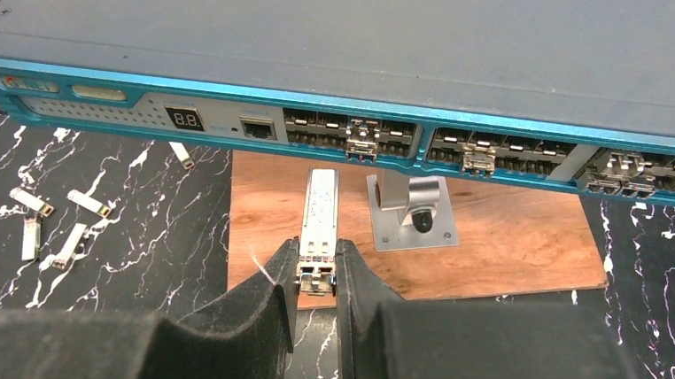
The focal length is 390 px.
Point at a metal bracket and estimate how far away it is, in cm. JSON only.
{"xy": [403, 196], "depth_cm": 40.3}
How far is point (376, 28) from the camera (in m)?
0.177
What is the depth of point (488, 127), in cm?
15.0
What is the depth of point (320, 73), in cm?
16.3
